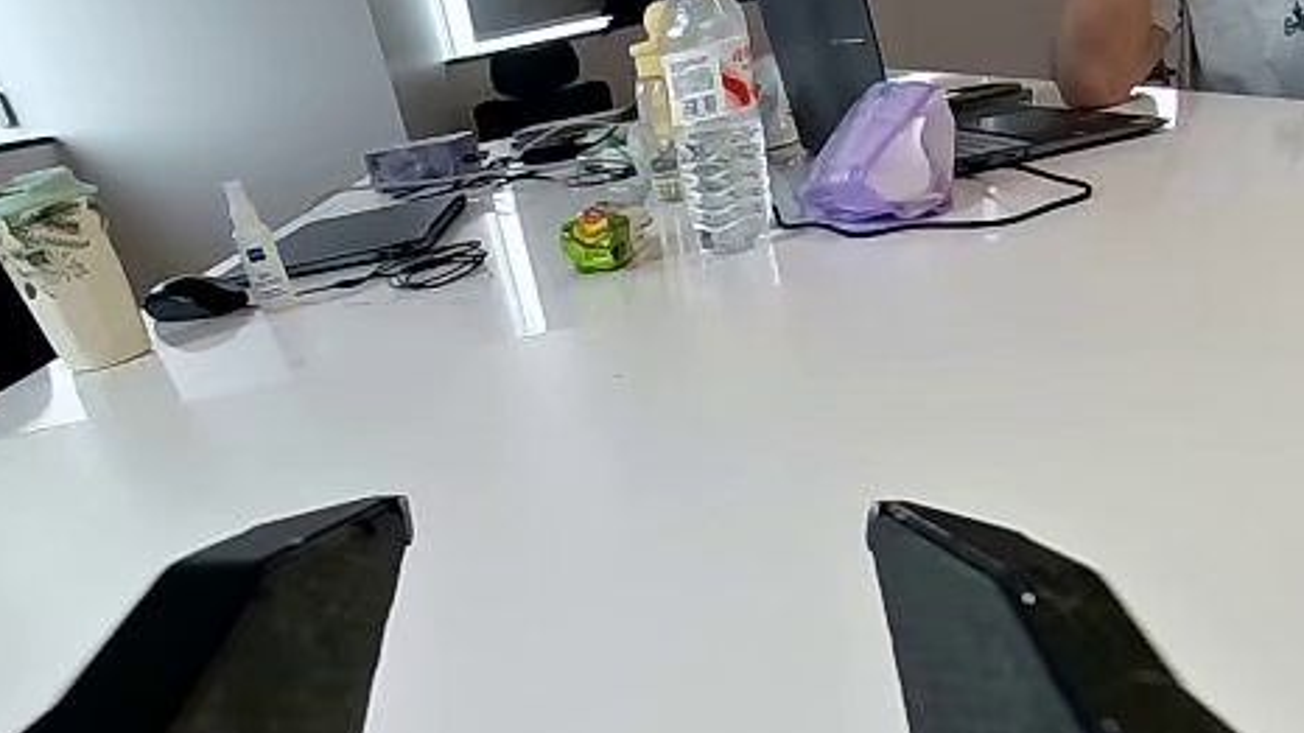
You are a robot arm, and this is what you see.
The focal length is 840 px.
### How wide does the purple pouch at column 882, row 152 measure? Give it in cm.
11.0 centimeters.

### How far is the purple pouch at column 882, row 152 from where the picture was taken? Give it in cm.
62.4 centimeters.

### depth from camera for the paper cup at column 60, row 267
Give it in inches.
26.4 inches.

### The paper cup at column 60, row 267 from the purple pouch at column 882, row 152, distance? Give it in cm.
64.5 centimeters.

